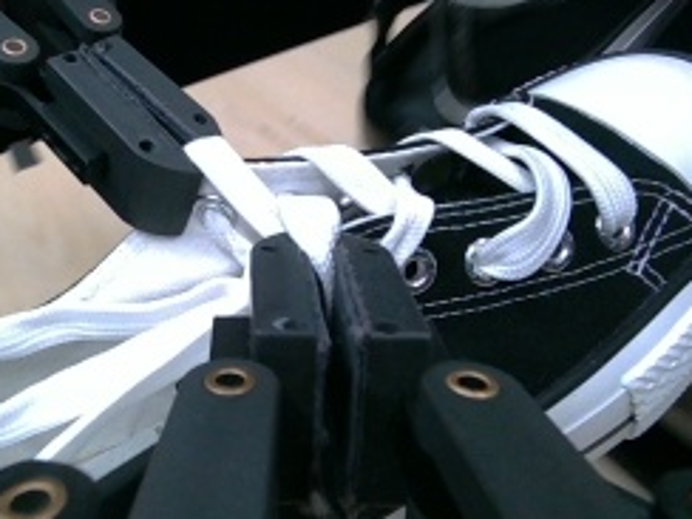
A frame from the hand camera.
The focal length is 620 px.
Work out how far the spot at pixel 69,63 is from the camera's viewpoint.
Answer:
12.6 cm
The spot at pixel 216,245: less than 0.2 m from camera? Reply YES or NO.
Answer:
YES
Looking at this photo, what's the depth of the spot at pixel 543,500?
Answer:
5.5 cm
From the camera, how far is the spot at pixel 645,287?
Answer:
13.6 cm
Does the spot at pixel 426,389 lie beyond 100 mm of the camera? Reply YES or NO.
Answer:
NO
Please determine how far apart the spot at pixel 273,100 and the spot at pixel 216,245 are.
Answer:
44.5 cm
